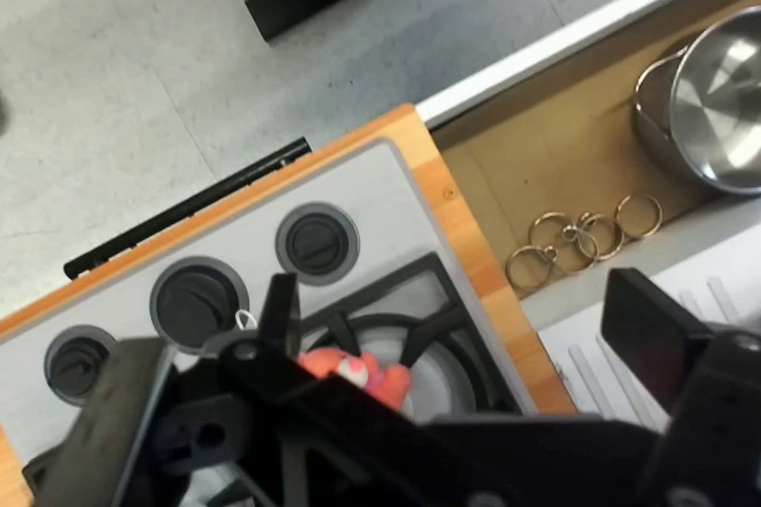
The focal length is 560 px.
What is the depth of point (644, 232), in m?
0.423
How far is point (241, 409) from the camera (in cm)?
10.2
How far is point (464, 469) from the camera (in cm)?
7.3
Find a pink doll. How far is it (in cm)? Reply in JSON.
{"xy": [392, 385], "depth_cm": 29.6}
